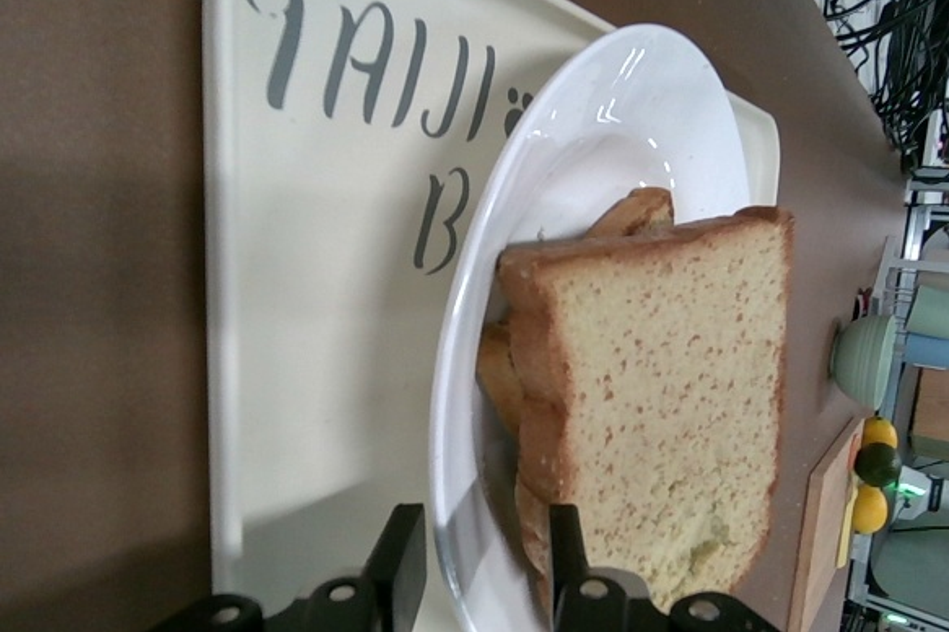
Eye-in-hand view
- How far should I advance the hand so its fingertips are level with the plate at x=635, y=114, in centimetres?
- Looks like 6.8 centimetres.
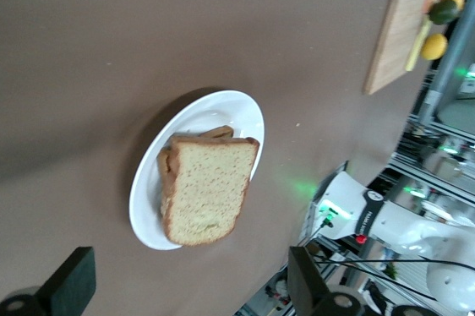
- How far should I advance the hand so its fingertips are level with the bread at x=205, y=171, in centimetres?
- Looks like 21.0 centimetres.
